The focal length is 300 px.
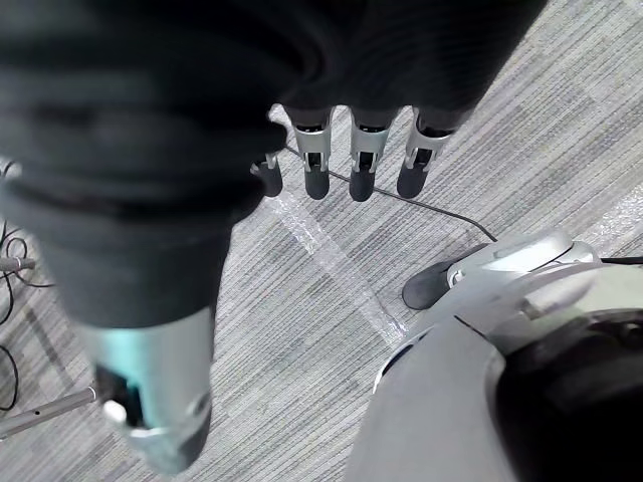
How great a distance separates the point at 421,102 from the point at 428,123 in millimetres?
41

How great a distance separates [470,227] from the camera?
55.6 cm

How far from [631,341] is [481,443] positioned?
5.4cm

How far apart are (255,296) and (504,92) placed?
2.018 feet

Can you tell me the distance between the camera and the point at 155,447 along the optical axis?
0.253 feet

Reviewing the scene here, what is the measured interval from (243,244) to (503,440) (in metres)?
0.639

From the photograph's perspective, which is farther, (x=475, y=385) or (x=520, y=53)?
(x=520, y=53)

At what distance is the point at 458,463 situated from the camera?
71 millimetres

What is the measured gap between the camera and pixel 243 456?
67.6 centimetres

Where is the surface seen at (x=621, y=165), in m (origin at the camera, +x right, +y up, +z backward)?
(0.505, 0.143, -0.490)

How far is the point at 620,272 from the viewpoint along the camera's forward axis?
0.402ft

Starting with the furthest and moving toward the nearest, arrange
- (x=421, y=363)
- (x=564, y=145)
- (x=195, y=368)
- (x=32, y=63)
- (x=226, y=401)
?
(x=226, y=401) → (x=564, y=145) → (x=421, y=363) → (x=195, y=368) → (x=32, y=63)

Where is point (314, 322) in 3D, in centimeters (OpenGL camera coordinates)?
(0.5, -14.8, -64.0)

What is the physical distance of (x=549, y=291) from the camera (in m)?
0.113

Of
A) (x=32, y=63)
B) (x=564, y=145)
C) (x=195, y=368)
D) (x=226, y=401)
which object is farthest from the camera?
(x=226, y=401)

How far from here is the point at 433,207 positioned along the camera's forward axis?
571 millimetres

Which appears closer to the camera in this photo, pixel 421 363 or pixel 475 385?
pixel 475 385

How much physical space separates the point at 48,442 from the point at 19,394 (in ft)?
0.578

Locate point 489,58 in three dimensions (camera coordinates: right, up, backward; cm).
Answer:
(4.1, 4.4, -6.9)

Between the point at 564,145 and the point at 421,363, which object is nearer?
the point at 421,363

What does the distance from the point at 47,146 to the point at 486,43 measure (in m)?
0.084

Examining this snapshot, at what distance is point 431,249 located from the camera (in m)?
0.578

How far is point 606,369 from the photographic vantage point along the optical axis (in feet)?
0.257
